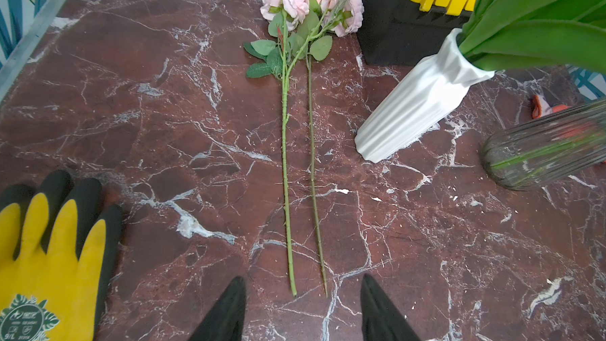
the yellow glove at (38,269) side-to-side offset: left: 23.5 centimeters
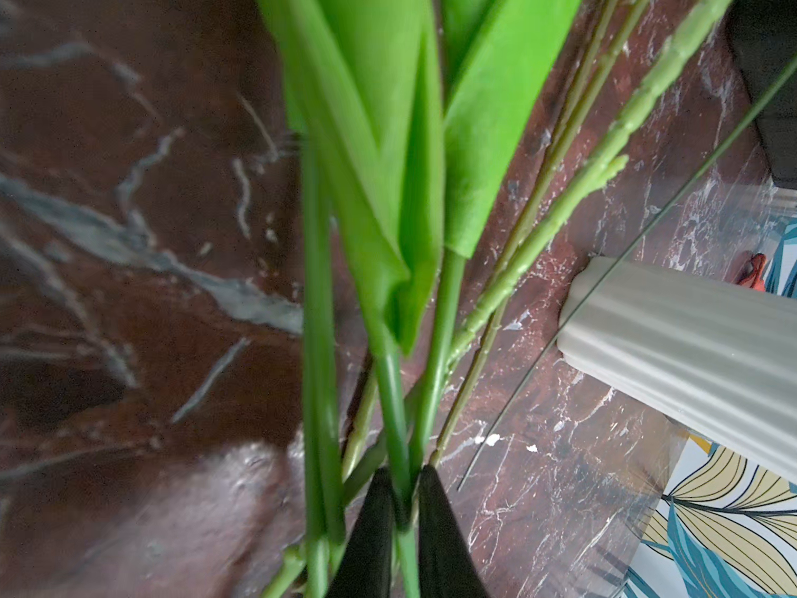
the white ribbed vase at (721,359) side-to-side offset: right: 11.1 centimeters
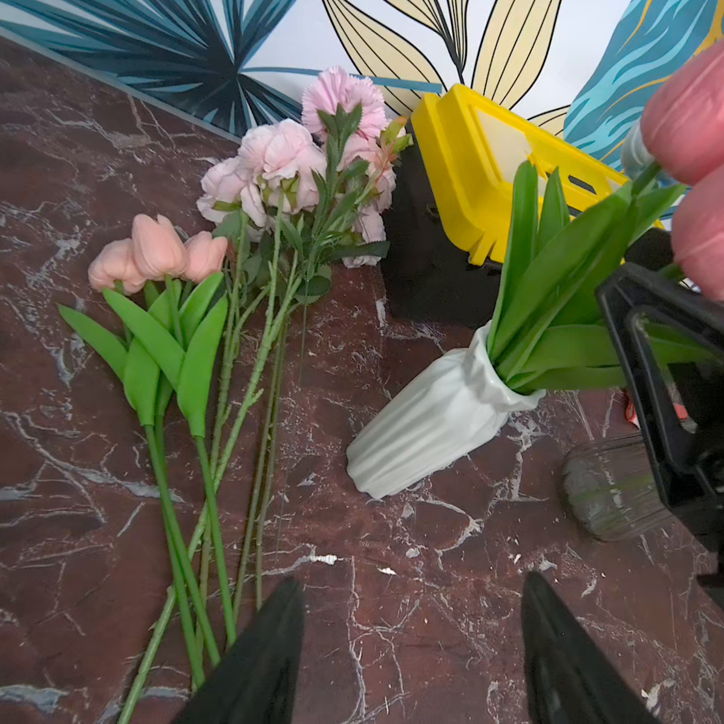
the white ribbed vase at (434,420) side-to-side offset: right: 1.4 centimeters
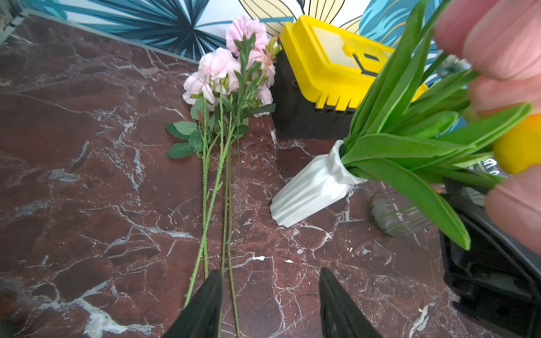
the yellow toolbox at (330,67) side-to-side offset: right: 9.8 centimeters
